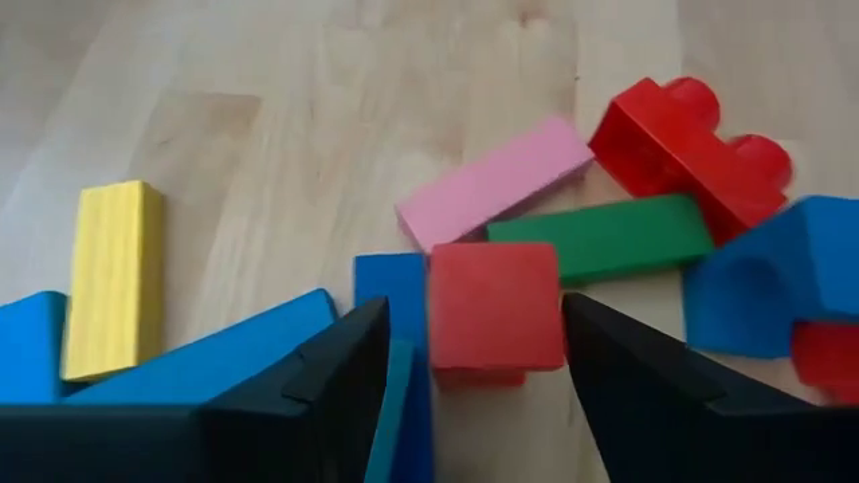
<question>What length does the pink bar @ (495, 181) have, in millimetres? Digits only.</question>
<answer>76</answer>
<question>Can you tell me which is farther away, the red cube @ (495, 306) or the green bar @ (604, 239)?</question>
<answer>green bar</answer>
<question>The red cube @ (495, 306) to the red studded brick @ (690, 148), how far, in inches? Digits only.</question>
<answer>3.8</answer>
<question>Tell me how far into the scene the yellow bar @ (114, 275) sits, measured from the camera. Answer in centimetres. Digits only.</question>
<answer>15.2</answer>
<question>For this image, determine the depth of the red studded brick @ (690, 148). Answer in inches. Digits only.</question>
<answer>5.7</answer>
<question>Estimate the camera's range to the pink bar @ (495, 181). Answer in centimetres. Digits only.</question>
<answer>16.2</answer>
